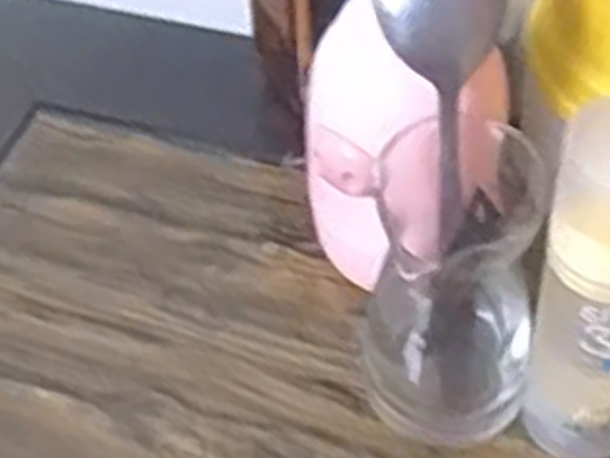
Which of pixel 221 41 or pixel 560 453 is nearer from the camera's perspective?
pixel 560 453

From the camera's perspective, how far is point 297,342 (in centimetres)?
41.7

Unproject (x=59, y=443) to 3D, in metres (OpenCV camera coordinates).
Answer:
(-0.080, 0.070, 0.391)

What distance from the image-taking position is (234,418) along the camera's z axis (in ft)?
1.30

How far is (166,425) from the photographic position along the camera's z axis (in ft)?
1.30

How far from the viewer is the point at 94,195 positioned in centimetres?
45.6

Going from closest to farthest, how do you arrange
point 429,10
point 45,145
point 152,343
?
point 429,10 → point 152,343 → point 45,145

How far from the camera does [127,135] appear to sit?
47.8 centimetres

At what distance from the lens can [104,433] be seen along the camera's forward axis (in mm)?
394

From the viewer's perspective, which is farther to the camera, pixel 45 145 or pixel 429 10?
pixel 45 145

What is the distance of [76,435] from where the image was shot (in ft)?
1.29

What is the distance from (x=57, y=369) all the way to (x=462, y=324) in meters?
0.14

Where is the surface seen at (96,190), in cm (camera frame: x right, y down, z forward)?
(-8.0, -1.5, 45.7)

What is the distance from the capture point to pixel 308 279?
16.96 inches

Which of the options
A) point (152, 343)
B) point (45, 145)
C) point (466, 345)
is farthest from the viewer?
point (45, 145)

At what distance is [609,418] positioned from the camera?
35.9cm

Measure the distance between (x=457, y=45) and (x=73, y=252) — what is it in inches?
7.19

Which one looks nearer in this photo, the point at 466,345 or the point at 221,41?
the point at 466,345

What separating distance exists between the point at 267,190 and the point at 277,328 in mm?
59

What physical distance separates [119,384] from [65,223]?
7.7 centimetres

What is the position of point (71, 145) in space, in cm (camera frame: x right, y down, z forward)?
(-9.3, -3.3, 47.4)

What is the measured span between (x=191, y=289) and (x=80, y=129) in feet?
0.31
